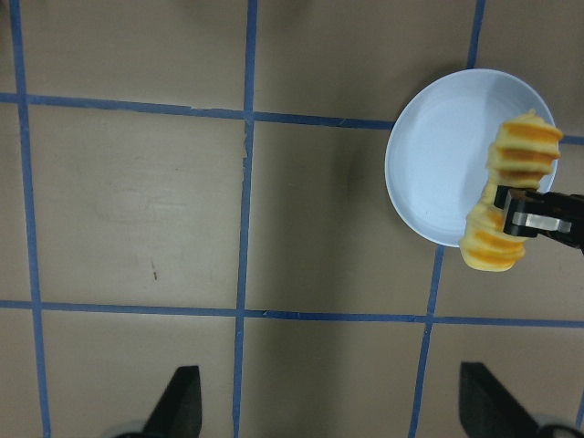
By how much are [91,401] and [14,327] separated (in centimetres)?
13.3

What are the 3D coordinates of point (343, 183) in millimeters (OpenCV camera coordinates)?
(57, -43, 495)

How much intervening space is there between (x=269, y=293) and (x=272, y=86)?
0.800 ft

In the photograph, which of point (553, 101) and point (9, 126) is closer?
point (9, 126)

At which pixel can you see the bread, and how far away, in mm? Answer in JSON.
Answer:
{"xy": [494, 245], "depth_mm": 357}

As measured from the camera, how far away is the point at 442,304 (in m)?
0.542

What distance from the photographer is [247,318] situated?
0.527 m

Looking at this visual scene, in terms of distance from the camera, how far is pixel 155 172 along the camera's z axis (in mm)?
477

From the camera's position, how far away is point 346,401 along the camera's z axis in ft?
1.859

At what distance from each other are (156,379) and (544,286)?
512 millimetres

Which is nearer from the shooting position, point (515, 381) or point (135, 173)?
point (135, 173)

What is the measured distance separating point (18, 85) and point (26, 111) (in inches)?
1.08

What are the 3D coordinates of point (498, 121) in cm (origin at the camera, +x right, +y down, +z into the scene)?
(23.6, -11.4, 48.8)

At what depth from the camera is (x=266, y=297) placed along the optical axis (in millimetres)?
523

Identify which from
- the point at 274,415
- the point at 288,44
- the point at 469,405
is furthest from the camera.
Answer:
the point at 274,415

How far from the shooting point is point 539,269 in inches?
21.26

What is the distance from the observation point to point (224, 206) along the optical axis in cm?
49.2

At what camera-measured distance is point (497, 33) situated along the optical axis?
18.39 inches
